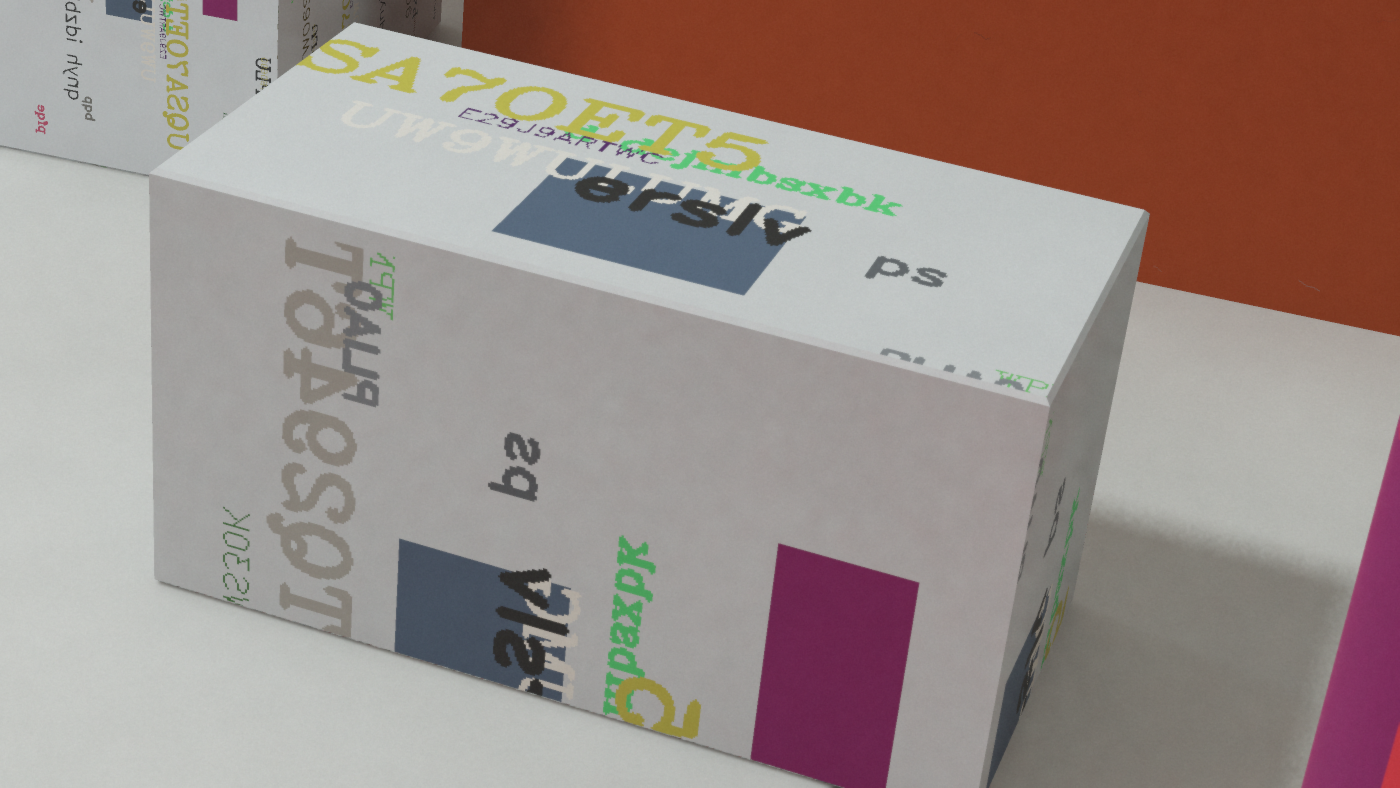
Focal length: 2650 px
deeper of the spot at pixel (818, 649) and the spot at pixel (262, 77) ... the spot at pixel (262, 77)
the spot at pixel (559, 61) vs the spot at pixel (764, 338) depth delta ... 19.5 cm
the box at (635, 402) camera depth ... 37.2 cm
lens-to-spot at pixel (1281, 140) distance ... 52.0 cm
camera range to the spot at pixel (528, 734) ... 39.5 cm
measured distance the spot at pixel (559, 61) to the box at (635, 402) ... 19.7 cm
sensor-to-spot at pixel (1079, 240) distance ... 39.1 cm
